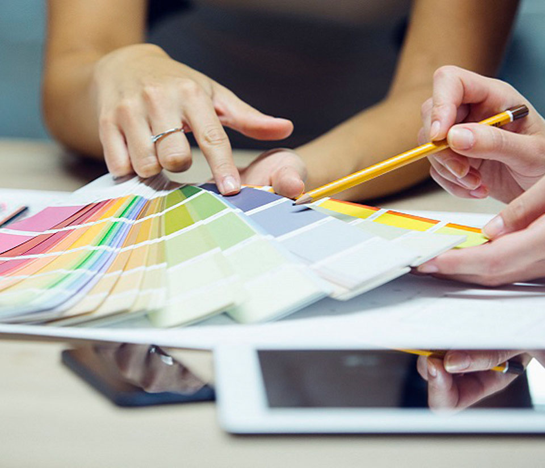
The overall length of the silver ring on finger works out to 2 cm.
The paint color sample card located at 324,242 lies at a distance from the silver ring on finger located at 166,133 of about 18 cm.
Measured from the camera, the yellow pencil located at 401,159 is 57 cm away.
